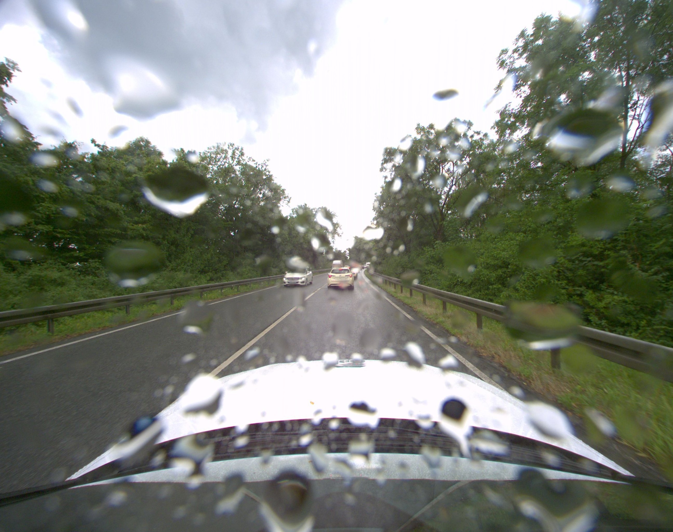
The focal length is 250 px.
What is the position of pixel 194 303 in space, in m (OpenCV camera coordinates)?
(-6.10, 1.61, 10.47)

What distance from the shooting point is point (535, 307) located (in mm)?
6383

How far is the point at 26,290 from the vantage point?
22.7 feet

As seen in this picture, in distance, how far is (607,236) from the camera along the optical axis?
20.2 ft

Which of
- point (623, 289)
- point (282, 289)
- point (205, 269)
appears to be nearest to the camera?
point (623, 289)

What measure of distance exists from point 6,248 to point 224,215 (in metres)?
14.0

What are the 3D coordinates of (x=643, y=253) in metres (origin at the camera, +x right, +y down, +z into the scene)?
(6.39, -0.22, 5.33)

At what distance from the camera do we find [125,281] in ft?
34.9

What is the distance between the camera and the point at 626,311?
519 cm

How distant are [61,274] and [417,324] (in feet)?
37.6

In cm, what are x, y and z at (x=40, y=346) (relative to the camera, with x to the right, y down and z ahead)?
(-608, 164, 509)

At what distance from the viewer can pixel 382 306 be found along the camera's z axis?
929 cm

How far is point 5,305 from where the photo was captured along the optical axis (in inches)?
236

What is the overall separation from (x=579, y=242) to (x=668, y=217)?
59.5 inches

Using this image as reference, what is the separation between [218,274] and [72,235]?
9887 mm

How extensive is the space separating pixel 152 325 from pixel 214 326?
1.86 m

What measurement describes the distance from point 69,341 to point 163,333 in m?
1.79

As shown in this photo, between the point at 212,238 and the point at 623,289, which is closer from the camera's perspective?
the point at 623,289

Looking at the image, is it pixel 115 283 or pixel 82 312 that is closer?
pixel 82 312

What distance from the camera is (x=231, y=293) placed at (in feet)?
47.0

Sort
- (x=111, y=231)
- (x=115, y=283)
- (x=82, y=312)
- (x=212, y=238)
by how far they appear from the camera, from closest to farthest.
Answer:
(x=82, y=312), (x=115, y=283), (x=111, y=231), (x=212, y=238)

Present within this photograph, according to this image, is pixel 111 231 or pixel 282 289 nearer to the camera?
pixel 111 231

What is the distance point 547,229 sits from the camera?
795cm
